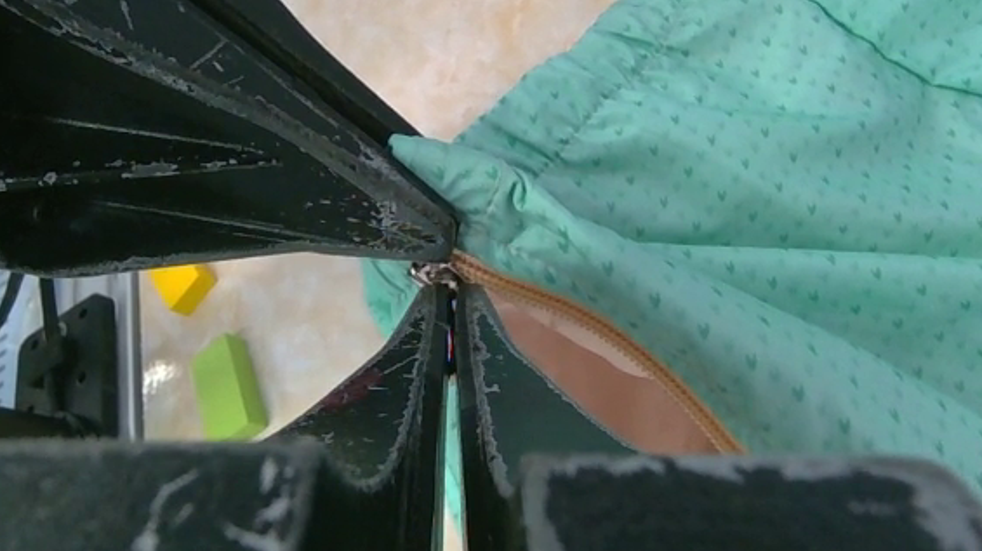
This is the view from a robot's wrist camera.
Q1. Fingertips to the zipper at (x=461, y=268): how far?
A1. about 0.013 metres

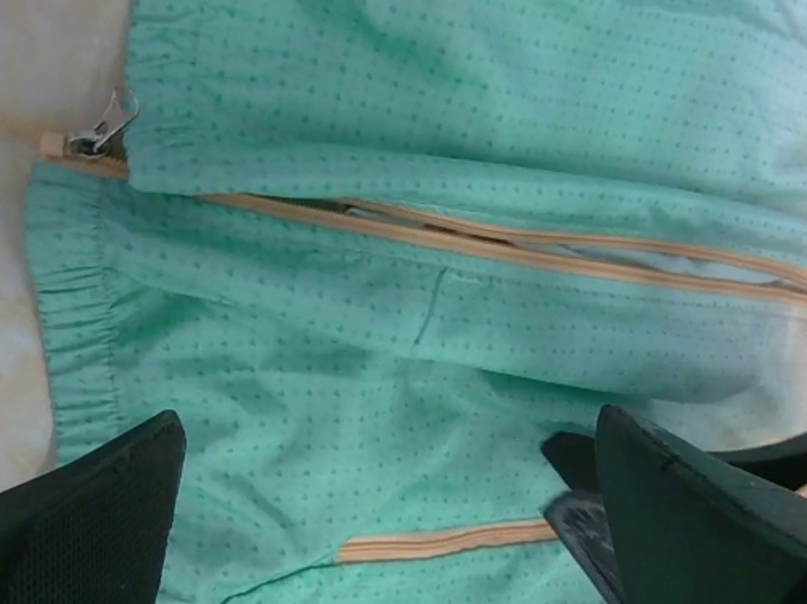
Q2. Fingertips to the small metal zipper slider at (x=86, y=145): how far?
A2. about 0.130 metres

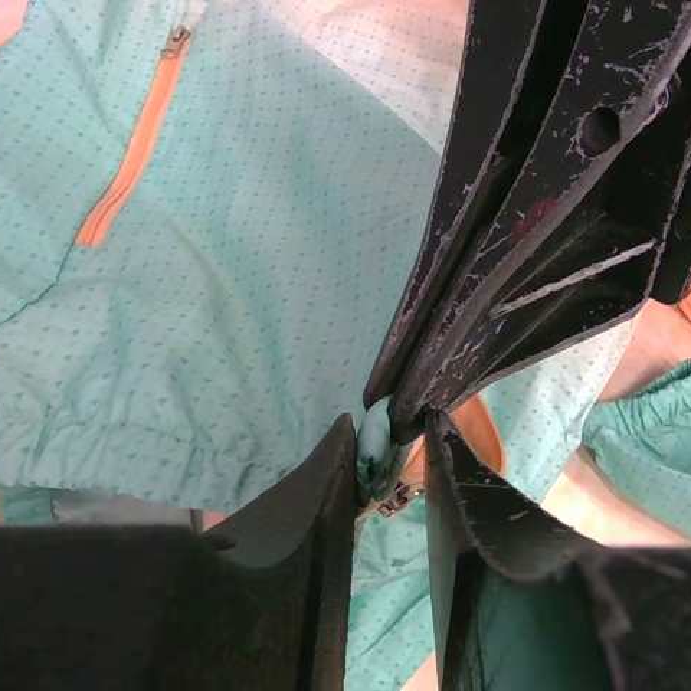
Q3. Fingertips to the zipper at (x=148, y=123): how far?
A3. about 0.237 metres

